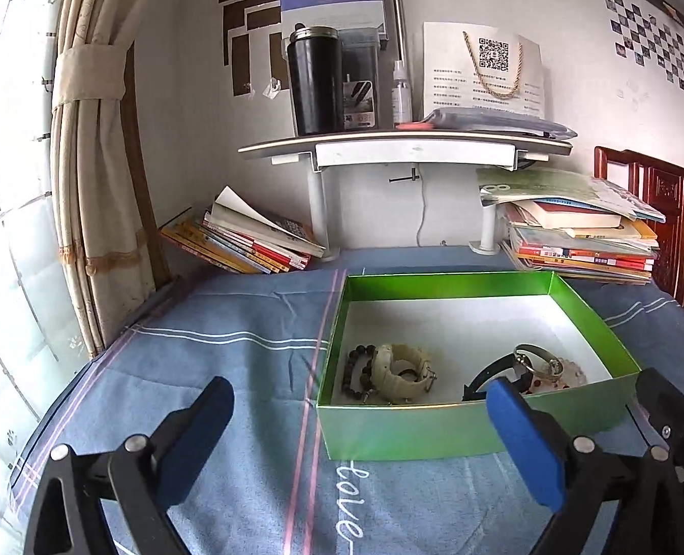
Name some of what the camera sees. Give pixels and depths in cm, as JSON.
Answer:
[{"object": "green box", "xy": [460, 434], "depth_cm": 19.7}]

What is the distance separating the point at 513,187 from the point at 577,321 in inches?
8.51

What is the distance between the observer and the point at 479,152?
0.328 metres

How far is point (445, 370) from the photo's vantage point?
312mm

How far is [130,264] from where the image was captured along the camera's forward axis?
432 millimetres

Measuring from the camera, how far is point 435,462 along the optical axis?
215mm

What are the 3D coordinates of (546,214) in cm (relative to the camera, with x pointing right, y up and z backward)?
(29.7, 9.6, -38.0)

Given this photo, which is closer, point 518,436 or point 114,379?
point 518,436

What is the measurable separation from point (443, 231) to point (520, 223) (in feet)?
0.769

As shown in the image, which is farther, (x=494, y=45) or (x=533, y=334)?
(x=494, y=45)

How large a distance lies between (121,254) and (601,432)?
0.668 meters

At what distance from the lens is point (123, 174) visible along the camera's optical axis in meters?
0.403

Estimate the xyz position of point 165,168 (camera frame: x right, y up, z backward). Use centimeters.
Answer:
(-37.3, 23.1, -55.6)

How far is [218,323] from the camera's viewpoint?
1.452 ft

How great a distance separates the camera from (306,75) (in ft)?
1.131

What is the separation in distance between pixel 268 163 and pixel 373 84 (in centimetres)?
30.1

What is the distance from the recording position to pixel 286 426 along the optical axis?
0.268 metres

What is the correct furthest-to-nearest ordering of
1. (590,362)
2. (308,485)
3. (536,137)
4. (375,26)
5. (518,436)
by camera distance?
1. (375,26)
2. (536,137)
3. (590,362)
4. (308,485)
5. (518,436)
